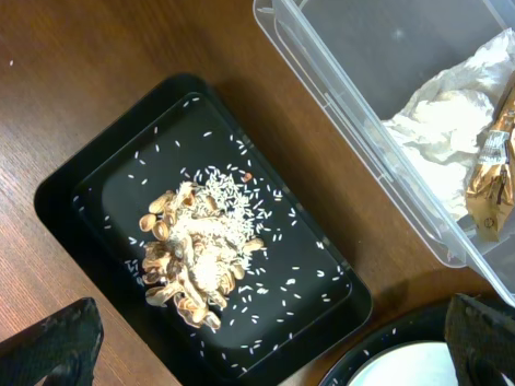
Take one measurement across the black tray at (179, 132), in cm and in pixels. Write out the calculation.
Real size ≈ 19.0 cm
Opposite edges: (121, 313), (284, 185)
Size in the image = √((284 - 121)² + (313 - 185)²) = 207 px
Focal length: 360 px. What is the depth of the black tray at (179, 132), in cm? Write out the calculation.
Distance = focal length × real size / size in the image = 360 × 19.0 / 207 = 33.0 cm
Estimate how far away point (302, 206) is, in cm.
34.2
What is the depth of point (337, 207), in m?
0.343
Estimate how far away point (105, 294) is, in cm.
31.3
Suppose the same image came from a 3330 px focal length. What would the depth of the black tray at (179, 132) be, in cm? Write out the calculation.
Distance = focal length × real size / size in the image = 3330 × 19.0 / 207 = 305.7 cm
